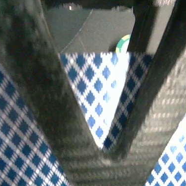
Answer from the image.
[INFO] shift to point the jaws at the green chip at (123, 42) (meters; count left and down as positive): (-0.03, -0.05)
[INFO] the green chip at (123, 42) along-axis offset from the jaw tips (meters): 0.16
